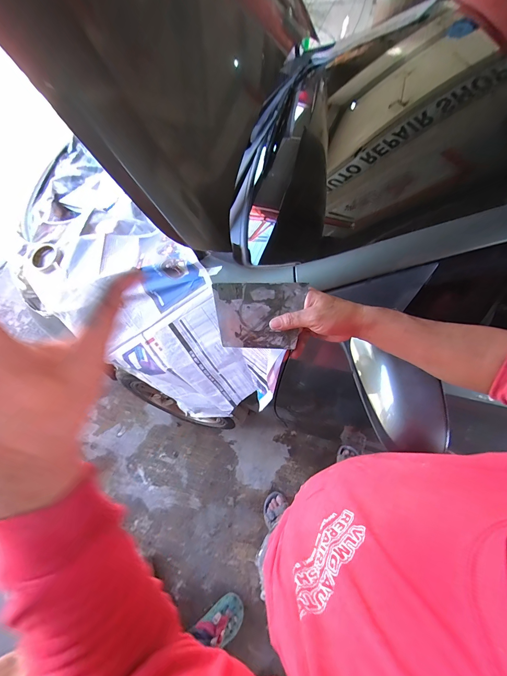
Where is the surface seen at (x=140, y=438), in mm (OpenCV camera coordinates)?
(-538, 479, 1420)

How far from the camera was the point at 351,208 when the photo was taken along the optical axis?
128.7 cm

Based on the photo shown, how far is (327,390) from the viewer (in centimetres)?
86.5

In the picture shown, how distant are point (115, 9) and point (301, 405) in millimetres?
1778

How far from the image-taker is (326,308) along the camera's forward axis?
0.419 meters

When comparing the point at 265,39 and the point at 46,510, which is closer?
the point at 46,510

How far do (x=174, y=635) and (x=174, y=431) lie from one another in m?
1.230

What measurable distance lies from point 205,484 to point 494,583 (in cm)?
131.4

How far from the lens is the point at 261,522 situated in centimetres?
125.7

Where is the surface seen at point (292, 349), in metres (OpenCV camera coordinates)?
(0.059, 0.017, 0.454)

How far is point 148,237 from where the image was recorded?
0.892 m

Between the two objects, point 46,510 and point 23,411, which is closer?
point 23,411

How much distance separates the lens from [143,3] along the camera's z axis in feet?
3.847

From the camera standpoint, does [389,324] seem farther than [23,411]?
Yes

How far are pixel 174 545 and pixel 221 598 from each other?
0.258 meters

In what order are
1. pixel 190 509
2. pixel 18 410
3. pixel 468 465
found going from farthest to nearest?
pixel 190 509
pixel 468 465
pixel 18 410

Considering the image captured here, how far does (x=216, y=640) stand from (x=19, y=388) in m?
1.337

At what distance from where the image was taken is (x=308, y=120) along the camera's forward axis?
1319 mm

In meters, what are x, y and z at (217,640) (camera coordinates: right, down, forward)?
(-0.120, 1.032, 1.019)

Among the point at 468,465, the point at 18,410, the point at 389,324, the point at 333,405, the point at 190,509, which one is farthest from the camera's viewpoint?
the point at 190,509

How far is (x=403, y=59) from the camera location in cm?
176.5

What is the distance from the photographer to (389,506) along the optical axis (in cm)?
28.4

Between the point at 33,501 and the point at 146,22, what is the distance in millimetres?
1784
